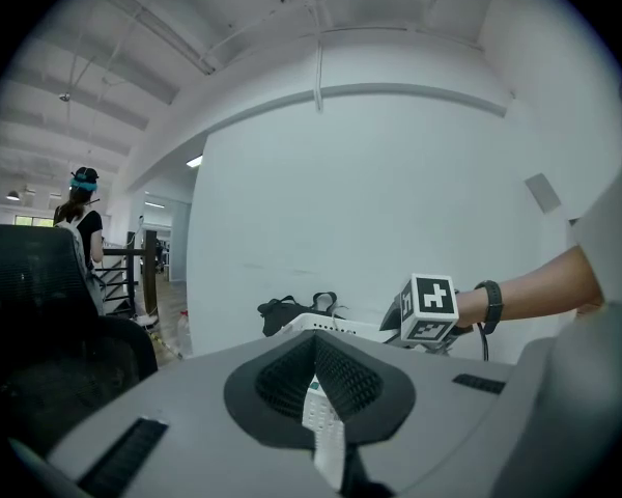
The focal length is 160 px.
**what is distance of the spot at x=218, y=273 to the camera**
92.7 cm.

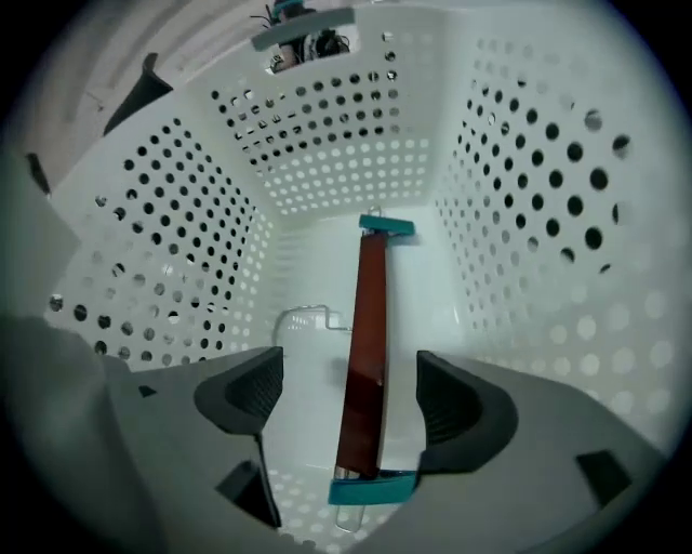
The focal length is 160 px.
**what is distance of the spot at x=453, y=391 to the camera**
4.7 cm.

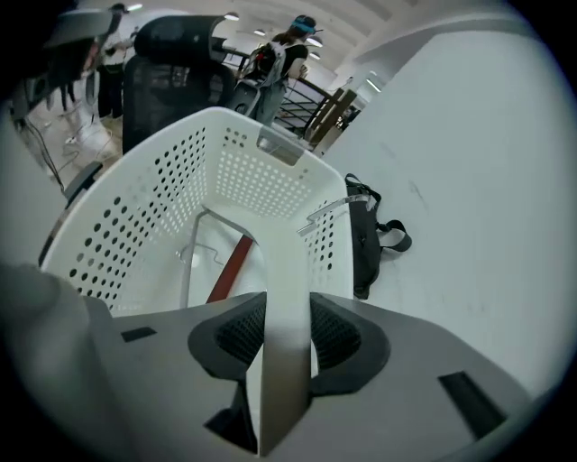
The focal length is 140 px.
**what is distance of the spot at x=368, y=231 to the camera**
35.9 cm.

